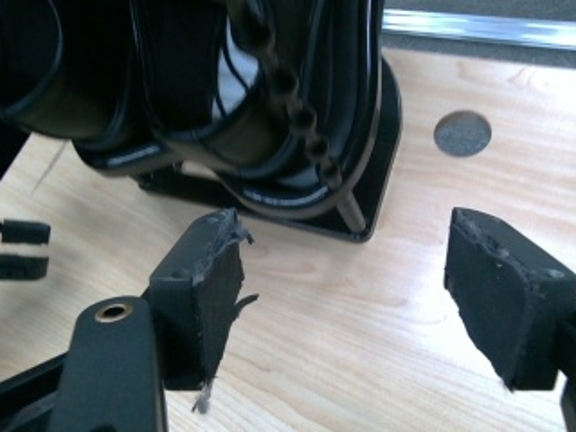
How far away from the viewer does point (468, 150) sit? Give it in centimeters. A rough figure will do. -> 34 centimeters
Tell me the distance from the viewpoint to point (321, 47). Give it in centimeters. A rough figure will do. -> 24 centimeters
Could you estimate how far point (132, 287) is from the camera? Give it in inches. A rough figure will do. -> 16 inches
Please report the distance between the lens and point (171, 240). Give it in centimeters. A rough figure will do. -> 41 centimeters
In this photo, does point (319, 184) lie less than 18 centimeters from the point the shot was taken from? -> No
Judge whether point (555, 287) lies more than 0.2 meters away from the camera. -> No
